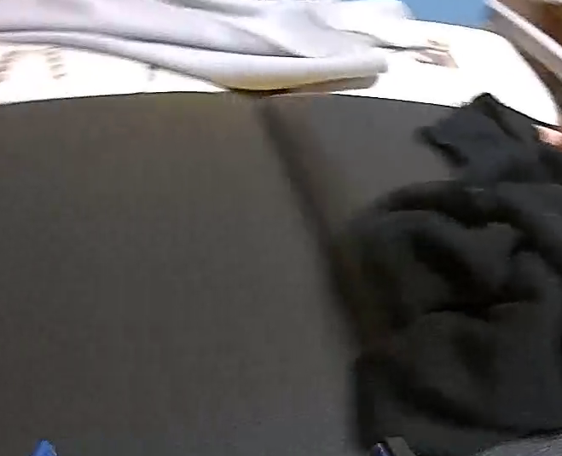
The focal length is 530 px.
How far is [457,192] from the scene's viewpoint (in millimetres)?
288

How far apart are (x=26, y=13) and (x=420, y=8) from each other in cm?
72.2

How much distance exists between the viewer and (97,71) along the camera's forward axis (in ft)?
2.12

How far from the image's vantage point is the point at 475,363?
0.687 ft

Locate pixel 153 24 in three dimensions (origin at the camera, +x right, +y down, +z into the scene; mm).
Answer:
(-170, -293, 687)

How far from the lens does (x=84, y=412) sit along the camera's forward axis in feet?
0.66

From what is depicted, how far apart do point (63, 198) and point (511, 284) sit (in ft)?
0.84

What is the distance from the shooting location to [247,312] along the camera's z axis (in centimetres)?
25.7

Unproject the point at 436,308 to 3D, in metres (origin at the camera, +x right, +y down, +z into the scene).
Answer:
(0.074, 0.036, 0.239)

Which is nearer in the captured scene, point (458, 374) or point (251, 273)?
point (458, 374)

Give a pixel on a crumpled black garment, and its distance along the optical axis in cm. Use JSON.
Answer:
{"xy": [552, 300], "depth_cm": 21.4}

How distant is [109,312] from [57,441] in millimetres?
73

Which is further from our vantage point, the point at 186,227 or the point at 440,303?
the point at 186,227

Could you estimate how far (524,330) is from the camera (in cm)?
20.9

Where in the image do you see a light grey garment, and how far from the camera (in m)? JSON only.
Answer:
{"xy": [176, 27], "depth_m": 0.693}

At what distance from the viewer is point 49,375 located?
0.21 metres

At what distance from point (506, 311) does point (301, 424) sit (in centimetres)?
10.4

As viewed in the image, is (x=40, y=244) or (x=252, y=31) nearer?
(x=40, y=244)

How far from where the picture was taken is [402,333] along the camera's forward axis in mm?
236
